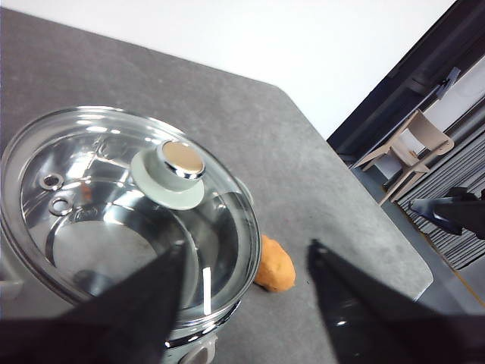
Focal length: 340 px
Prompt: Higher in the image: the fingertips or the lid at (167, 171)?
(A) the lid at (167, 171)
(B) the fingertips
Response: (A) the lid at (167, 171)

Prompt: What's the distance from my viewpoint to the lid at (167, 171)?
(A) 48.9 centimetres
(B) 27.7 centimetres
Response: (B) 27.7 centimetres

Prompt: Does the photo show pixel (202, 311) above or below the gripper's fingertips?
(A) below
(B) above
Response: (A) below

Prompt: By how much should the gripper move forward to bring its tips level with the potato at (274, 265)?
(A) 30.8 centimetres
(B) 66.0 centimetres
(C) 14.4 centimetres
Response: (A) 30.8 centimetres

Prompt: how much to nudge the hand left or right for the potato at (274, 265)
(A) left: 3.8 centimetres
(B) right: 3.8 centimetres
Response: (B) right: 3.8 centimetres

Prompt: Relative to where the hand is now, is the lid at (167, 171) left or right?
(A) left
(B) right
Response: (A) left

